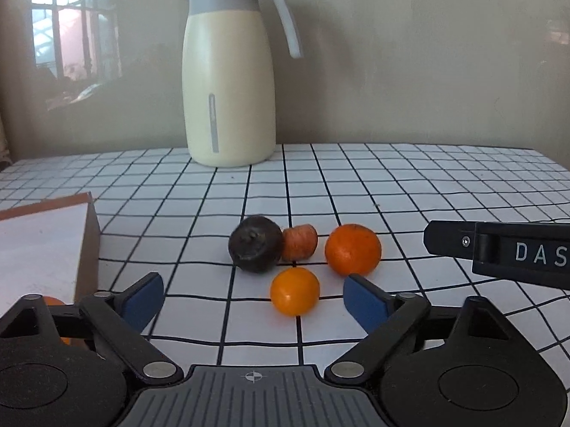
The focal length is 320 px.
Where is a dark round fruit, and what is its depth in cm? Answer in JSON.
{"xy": [255, 243], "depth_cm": 23.4}
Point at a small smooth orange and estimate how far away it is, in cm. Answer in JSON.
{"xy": [295, 288], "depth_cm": 19.0}
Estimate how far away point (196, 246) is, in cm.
27.9
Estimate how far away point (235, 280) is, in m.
0.236
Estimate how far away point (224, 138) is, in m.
0.421
